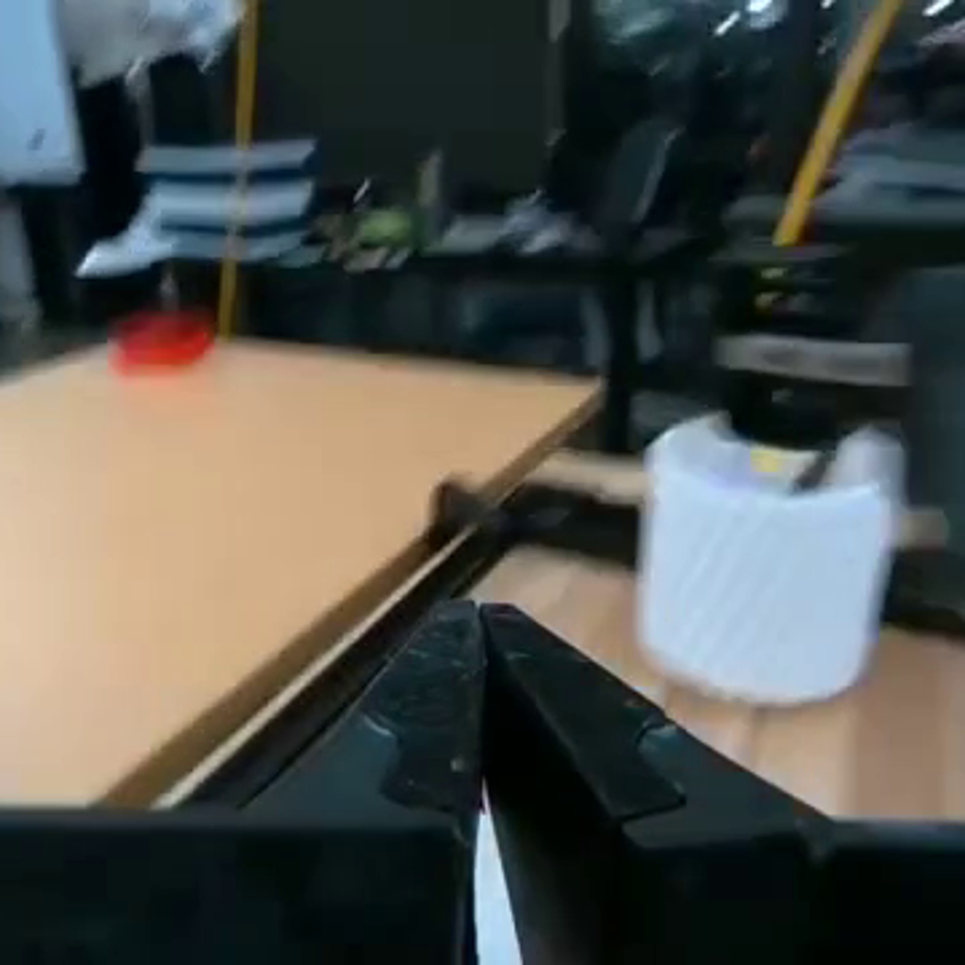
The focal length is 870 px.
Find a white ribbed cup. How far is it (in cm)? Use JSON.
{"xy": [767, 558], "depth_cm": 41.2}
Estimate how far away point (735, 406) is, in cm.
25.3
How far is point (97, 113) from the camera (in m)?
3.152
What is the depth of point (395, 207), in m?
2.295
